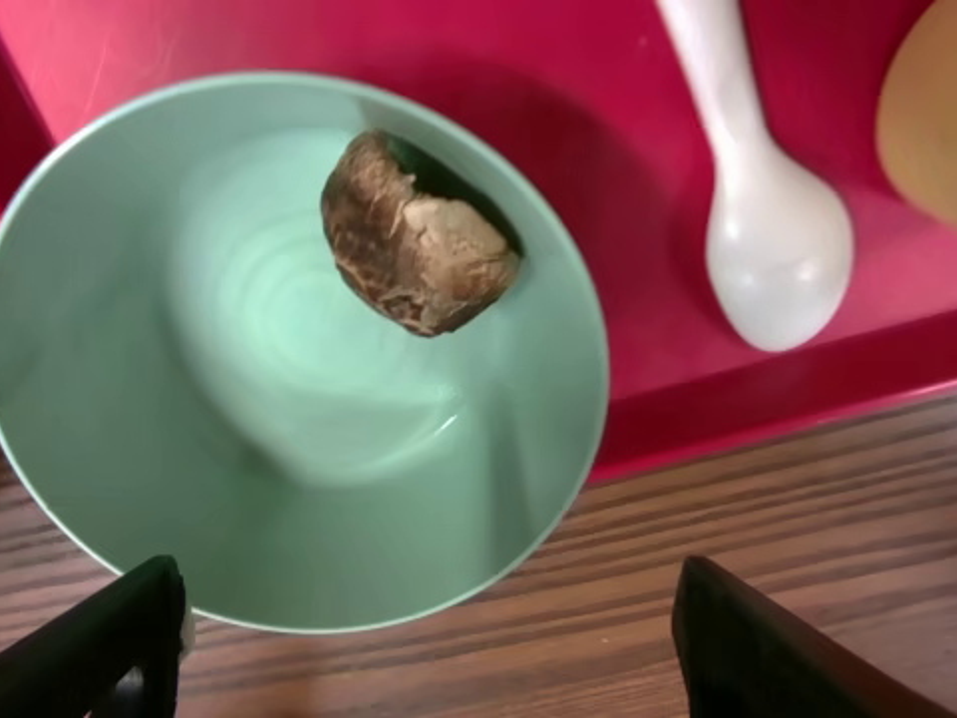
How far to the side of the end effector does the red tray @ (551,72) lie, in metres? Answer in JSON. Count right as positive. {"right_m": 0.026}
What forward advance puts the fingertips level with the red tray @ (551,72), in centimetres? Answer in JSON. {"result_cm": 8.6}
